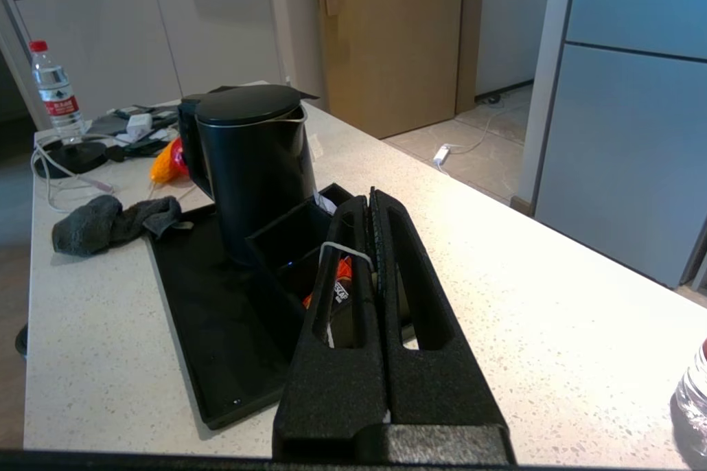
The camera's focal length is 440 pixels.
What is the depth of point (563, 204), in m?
1.609
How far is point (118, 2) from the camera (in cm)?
173.8
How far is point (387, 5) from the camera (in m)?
2.348
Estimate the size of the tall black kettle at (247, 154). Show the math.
Actual size: about 16.8 cm
Edge pixels: (238, 87), (258, 229)
Size in pixels = sqrt((258 - 238)^2 + (229 - 87)^2) = 143 px
